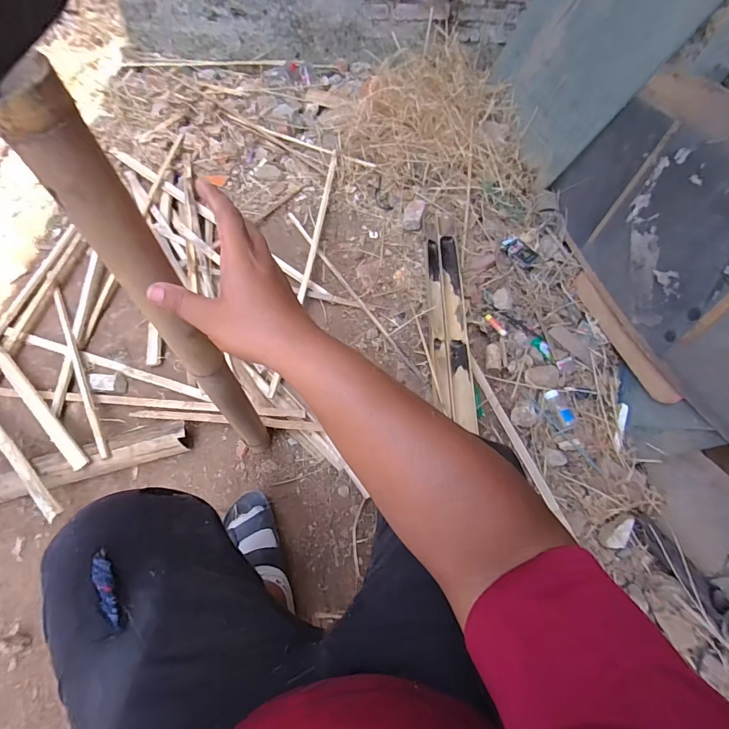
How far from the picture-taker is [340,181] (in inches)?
53.13

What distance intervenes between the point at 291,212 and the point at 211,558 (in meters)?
1.124

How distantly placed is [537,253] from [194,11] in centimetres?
171.6

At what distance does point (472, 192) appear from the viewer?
4.287 ft

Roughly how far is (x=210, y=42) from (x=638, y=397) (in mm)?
2103

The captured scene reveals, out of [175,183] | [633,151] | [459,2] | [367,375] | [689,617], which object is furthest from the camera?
[459,2]

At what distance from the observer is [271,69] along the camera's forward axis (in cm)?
168.9

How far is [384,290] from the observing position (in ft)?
3.792

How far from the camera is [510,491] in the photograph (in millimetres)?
277

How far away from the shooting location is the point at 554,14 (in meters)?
1.372

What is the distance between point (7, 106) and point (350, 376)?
0.831 ft

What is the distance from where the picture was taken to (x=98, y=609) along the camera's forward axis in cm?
36.1

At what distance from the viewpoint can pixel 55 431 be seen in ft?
2.667

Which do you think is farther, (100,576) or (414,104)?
(414,104)

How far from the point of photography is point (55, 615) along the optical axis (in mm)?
372

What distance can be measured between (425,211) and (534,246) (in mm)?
355

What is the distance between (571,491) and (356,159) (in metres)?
1.194

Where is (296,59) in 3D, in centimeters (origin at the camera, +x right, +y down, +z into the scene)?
(-29.8, -132.9, 170.5)

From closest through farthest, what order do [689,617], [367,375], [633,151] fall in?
[367,375] < [689,617] < [633,151]

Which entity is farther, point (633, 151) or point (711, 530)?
point (633, 151)

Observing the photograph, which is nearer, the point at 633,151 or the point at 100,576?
the point at 100,576

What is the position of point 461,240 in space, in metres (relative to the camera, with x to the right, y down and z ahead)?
(0.298, -0.380, 1.200)

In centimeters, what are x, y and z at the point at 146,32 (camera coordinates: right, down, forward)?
(-92.6, -141.1, 166.6)
